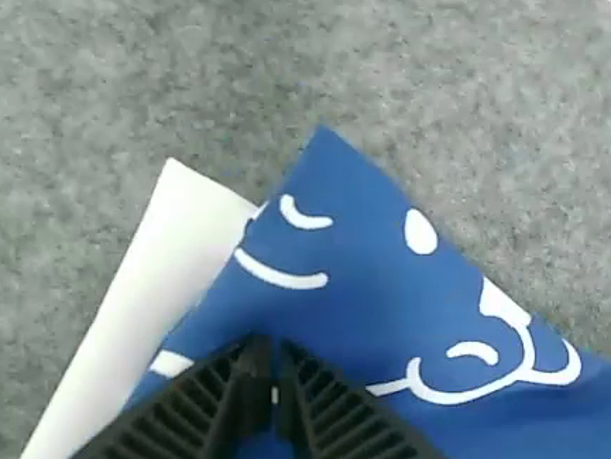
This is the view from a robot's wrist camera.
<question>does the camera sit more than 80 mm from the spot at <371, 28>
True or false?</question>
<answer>true</answer>
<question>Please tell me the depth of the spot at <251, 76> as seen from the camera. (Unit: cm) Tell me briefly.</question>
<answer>From where the picture was taken, the spot at <251, 76> is about 16.5 cm away.</answer>
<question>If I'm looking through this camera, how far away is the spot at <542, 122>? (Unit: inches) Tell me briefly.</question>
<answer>The spot at <542, 122> has a depth from the camera of 7.6 in.</answer>
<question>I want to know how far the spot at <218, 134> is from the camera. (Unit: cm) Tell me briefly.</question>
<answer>From where the picture was taken, the spot at <218, 134> is about 15.8 cm away.</answer>
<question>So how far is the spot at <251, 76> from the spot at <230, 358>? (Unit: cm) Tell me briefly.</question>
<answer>The spot at <230, 358> lies at a distance from the spot at <251, 76> of about 7.7 cm.</answer>
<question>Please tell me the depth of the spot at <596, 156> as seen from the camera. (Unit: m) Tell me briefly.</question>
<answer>The depth of the spot at <596, 156> is 0.196 m.</answer>
